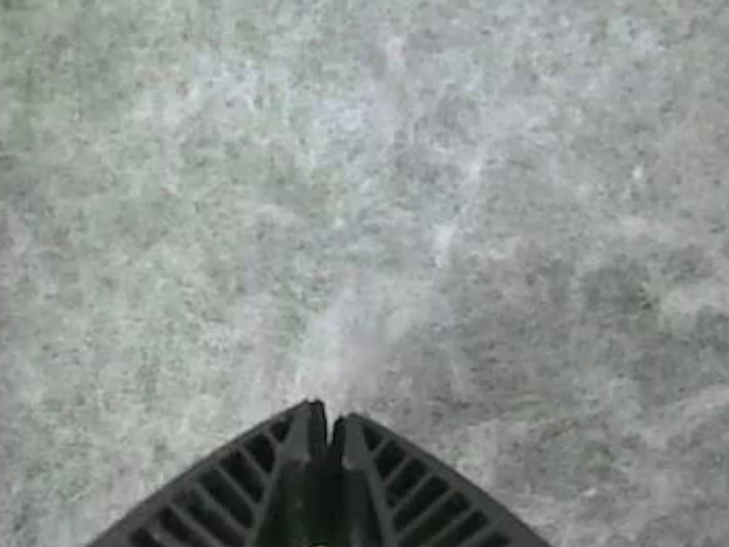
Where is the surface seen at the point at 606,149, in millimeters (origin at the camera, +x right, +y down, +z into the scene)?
(43, -22, 169)

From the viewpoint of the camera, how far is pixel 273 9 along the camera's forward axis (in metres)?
0.179

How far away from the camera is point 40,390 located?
173 millimetres

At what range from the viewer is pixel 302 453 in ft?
0.381

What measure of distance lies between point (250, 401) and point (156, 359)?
0.75 inches

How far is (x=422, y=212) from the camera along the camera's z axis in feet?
0.560

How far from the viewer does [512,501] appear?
0.162 m

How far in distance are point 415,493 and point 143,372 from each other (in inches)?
3.02

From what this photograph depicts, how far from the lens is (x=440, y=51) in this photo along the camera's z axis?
0.175 m

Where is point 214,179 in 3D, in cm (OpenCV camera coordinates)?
(-2.8, -1.7, 17.6)

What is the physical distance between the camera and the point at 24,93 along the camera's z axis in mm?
182

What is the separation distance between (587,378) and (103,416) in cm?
8.6

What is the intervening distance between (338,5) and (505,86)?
0.115ft

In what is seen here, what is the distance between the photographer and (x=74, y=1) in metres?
0.184

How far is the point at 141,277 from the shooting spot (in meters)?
0.174

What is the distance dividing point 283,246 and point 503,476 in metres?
0.056

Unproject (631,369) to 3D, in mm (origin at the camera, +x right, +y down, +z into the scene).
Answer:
(46, 17, 163)

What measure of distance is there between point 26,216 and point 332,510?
0.090 meters
